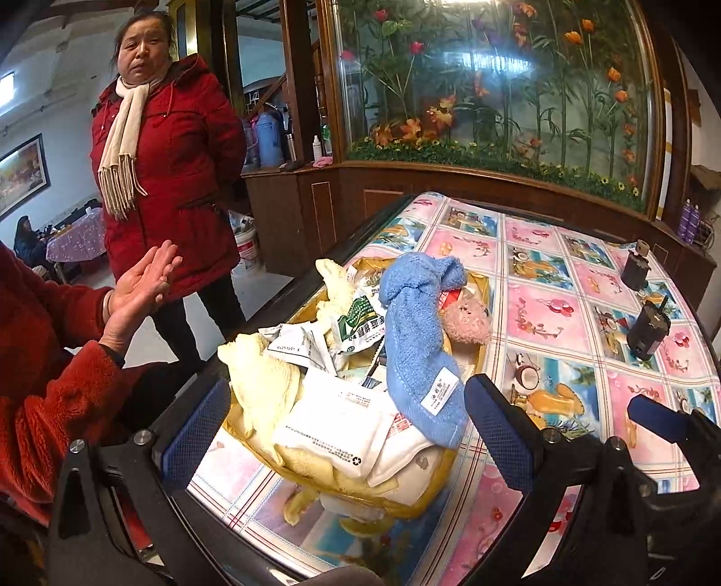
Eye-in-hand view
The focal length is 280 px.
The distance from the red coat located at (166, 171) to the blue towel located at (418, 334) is 25 in.
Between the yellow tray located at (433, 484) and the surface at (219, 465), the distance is 7 in.
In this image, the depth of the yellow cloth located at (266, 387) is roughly 8 in.
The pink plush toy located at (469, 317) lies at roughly 9 in from the camera.
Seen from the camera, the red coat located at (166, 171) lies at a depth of 20 in.
